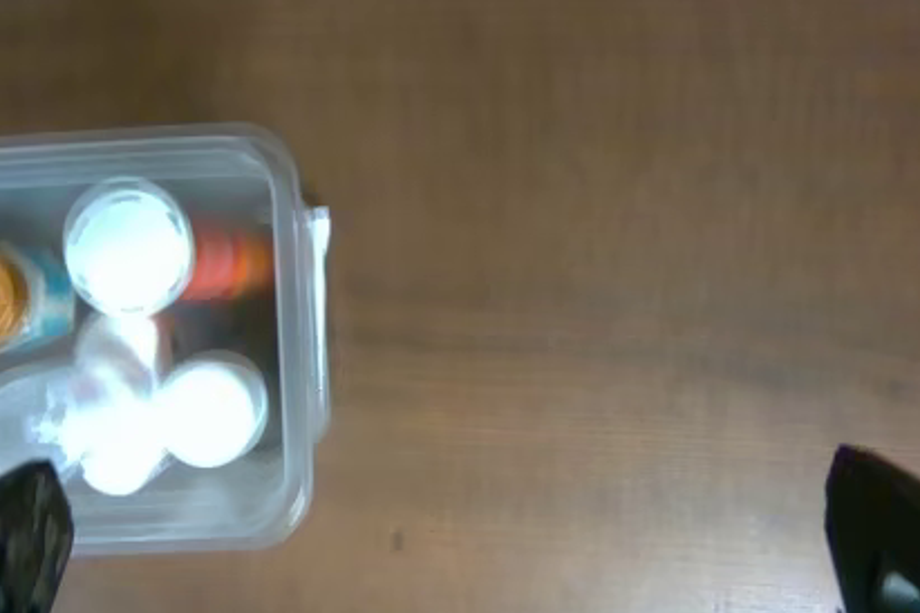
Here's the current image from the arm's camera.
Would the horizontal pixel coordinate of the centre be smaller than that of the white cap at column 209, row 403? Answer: no
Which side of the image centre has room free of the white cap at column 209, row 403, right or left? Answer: right
